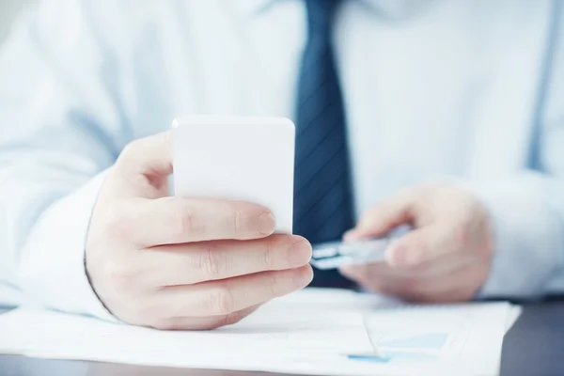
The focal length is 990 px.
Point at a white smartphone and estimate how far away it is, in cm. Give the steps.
Pixel: (237, 161)
Opposite edges: (173, 140), (292, 180)
Size in the image = √((292 − 173)² + (180 − 140)²) = 126 px
Actual size ≈ 6.0 cm
Depth = focal length × actual size / size in the image = 990 × 6.0 / 126 = 47.1 cm
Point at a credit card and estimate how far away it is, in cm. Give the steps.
Pixel: (352, 251)
Opposite edges: (309, 261), (408, 230)
Size in the image = √((408 − 309)² + (261 − 230)²) = 104 px
Actual size ≈ 6.5 cm
Depth = focal length × actual size / size in the image = 990 × 6.5 / 104 = 61.9 cm
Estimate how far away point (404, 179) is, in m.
0.82
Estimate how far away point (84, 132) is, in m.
0.77
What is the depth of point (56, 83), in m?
0.76
